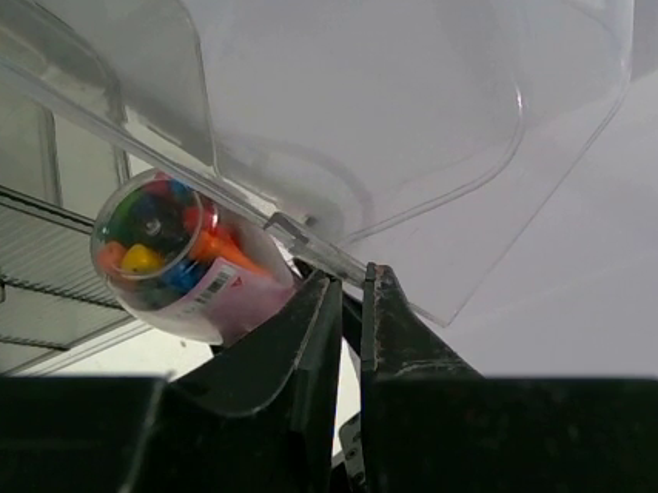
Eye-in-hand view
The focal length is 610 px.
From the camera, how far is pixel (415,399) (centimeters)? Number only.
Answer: 3.4
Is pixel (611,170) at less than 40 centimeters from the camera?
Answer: No.
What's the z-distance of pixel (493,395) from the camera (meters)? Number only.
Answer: 0.033
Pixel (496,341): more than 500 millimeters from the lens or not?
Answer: Yes.
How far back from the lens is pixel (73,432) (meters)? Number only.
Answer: 0.034
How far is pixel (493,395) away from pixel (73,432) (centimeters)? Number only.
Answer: 2.3
